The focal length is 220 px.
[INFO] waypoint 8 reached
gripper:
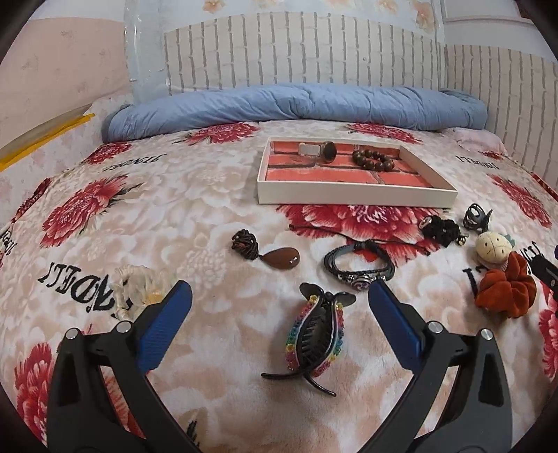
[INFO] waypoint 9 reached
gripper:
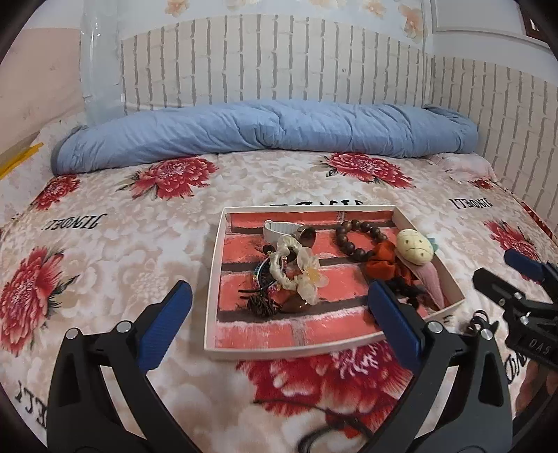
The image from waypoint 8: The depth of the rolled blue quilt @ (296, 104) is 752 mm.
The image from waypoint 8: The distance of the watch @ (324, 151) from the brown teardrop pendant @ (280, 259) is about 264 mm.
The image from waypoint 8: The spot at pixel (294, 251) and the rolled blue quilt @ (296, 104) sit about 728 mm from each other.
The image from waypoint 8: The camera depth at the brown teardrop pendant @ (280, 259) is 213 mm.
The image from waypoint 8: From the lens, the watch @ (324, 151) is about 392 mm away.
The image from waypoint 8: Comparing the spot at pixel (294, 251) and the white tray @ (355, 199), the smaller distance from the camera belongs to the spot at pixel (294, 251).
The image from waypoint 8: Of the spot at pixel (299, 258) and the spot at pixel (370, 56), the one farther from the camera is the spot at pixel (370, 56).
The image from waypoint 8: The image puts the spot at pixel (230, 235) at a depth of 249 mm.
